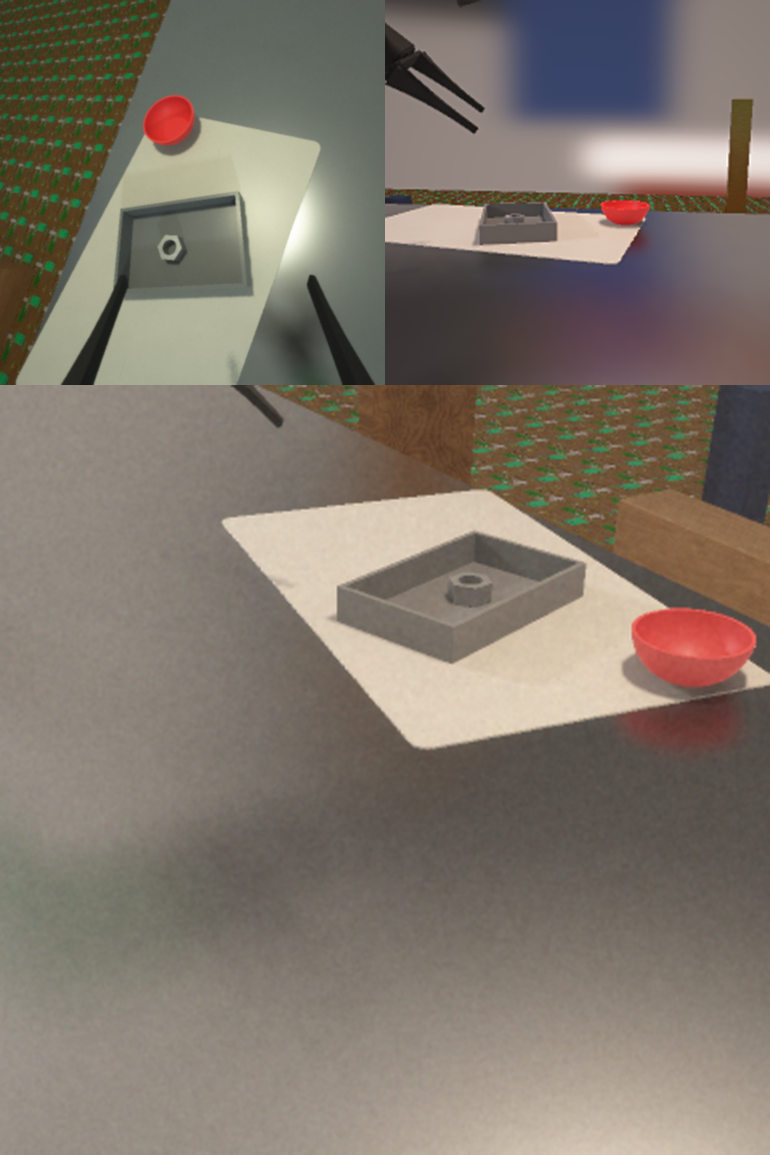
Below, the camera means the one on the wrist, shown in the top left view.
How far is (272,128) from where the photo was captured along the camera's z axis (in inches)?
14.03

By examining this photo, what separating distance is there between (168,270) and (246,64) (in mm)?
360

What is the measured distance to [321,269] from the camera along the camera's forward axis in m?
0.27

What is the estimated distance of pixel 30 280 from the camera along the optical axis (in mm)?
1300

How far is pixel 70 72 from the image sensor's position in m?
1.81

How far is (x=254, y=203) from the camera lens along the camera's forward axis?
1.077 ft

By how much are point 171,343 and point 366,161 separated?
0.34 meters

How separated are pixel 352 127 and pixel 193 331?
1.109 ft

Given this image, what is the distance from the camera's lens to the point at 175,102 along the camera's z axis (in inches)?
16.28

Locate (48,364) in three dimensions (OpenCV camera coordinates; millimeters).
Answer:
(-205, 247, 369)

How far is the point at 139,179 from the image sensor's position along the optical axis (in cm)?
41.7

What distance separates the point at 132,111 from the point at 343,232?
16.20 inches

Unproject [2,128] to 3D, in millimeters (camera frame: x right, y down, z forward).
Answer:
(-1361, -460, 1888)

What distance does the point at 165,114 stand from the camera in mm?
428

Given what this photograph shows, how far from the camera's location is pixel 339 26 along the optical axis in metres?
0.37

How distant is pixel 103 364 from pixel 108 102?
4.903ft

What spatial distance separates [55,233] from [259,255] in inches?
52.31

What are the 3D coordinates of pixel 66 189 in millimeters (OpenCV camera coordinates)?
(-699, -20, 1435)
